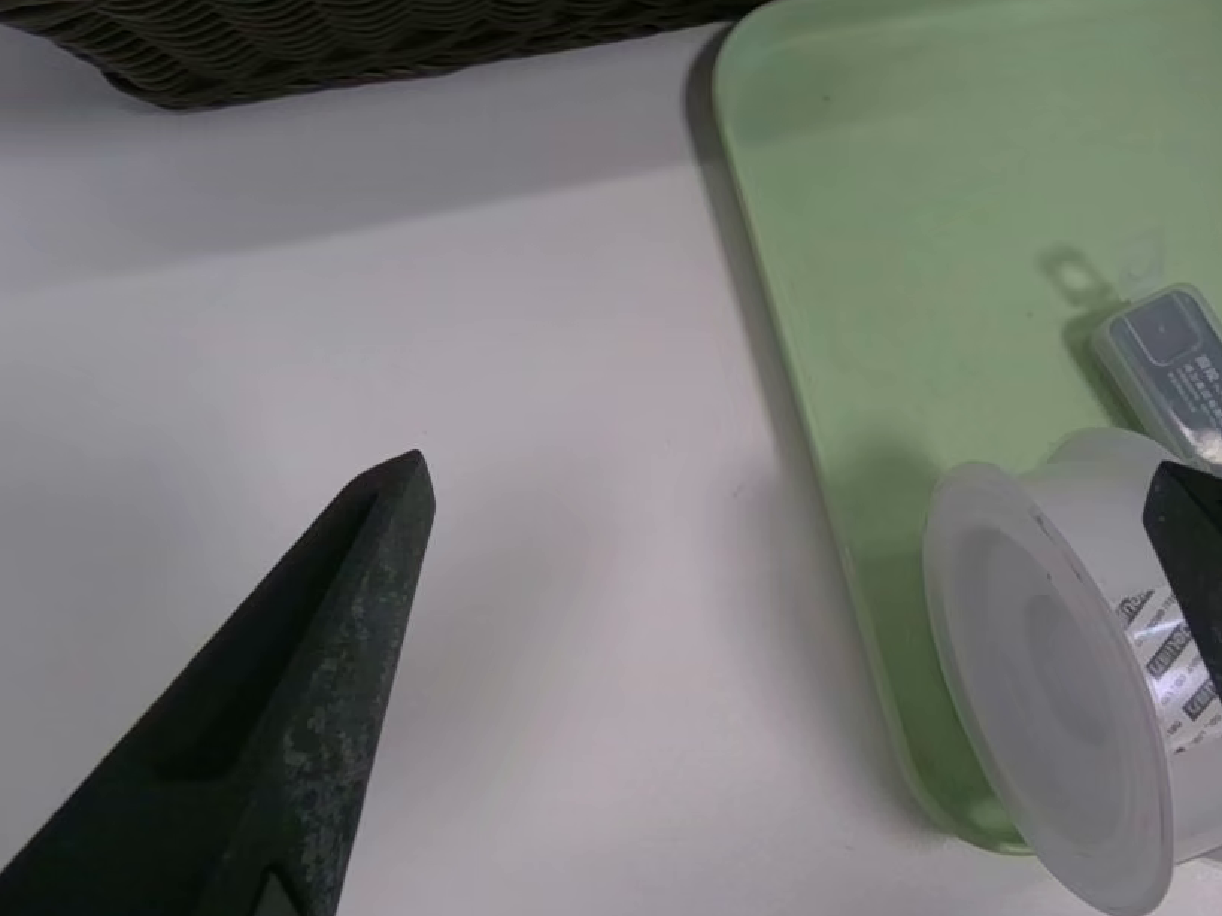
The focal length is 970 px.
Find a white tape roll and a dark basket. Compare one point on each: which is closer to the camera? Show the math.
White tape roll: pixel (1075, 610), depth ≈ 18.7 cm
Dark basket: pixel (199, 39), depth ≈ 25.0 cm
Compare the depths: 18.7 < 25.0
Closer: white tape roll
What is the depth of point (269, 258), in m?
0.286
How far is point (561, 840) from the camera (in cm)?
25.8
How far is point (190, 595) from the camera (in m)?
0.263
